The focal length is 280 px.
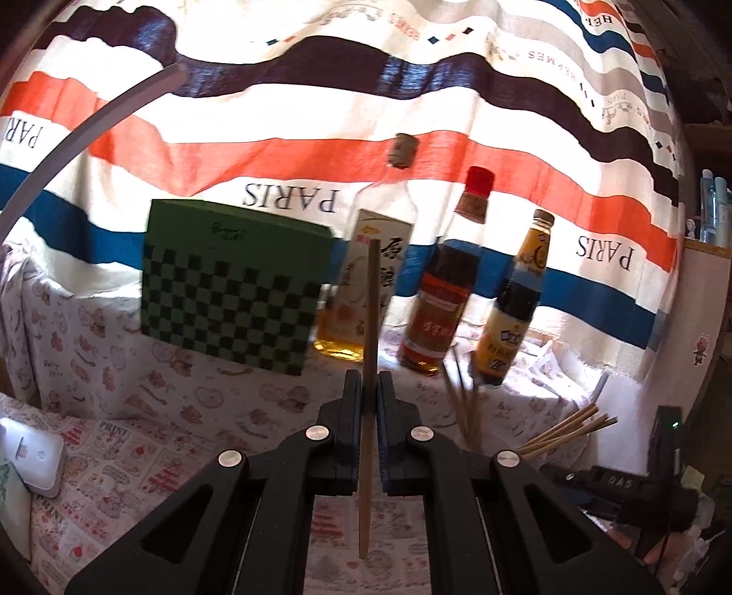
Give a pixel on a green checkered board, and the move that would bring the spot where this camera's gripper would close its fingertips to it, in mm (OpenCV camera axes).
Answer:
[229,289], offset (-111, -49, 83)

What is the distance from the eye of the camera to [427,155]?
0.28 metres

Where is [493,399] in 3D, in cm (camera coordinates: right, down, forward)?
(17.0, 12.3, 32.7)

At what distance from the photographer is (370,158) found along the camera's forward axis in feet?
1.07

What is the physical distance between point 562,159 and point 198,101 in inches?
18.49

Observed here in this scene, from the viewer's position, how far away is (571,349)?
1.140 ft

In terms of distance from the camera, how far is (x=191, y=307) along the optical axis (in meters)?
0.21

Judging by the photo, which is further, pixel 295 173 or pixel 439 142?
pixel 295 173

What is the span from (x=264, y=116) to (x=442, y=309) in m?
0.29

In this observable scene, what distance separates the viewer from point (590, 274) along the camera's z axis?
0.33m

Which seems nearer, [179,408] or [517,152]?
[179,408]

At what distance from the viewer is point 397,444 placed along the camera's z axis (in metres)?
0.08

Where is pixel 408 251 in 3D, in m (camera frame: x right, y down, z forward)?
(0.050, -0.062, 0.315)

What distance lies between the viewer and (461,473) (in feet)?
0.20

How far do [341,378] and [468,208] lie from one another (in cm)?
23.3

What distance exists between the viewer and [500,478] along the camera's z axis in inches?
2.20

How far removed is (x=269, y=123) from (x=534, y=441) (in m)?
0.47

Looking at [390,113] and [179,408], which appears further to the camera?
[390,113]
